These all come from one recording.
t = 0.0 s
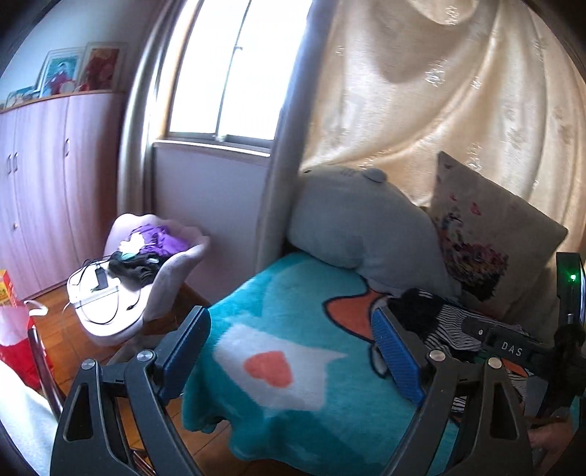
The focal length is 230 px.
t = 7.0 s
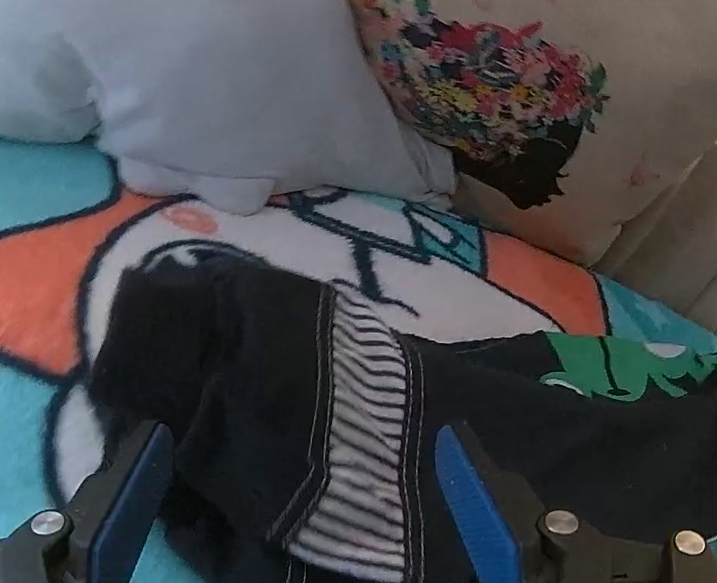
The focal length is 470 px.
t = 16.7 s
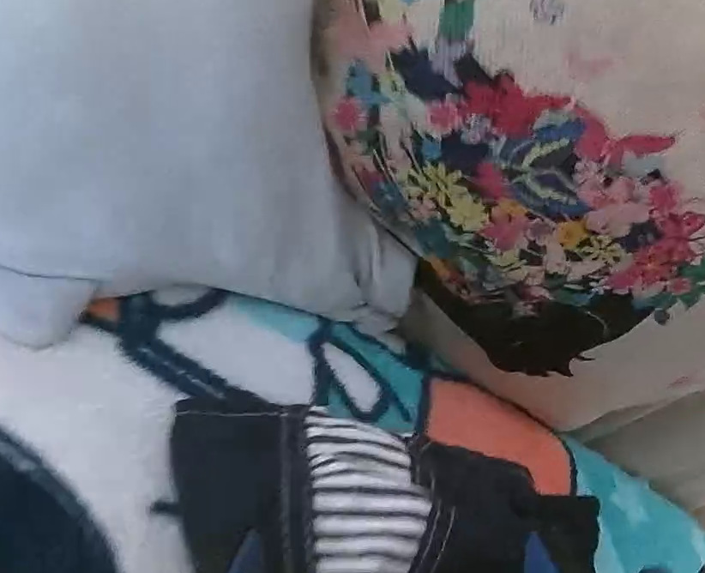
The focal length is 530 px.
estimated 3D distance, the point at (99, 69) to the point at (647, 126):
0.161 m
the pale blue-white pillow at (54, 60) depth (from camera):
0.123 m
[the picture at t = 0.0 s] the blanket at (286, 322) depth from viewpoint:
0.313 m
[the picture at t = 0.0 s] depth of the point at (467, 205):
0.339 m
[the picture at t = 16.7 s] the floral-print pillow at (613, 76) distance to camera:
0.134 m
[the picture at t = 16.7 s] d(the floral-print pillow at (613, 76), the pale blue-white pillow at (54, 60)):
0.158 m
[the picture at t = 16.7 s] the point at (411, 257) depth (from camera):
0.247 m
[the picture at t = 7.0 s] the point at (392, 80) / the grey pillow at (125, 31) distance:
0.184 m
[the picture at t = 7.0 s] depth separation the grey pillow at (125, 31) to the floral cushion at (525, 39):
0.033 m
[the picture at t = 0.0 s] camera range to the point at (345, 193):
0.443 m
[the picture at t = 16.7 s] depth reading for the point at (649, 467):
0.408 m
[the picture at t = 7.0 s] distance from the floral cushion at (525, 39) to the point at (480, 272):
0.168 m
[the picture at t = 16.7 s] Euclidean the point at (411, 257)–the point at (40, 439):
0.175 m
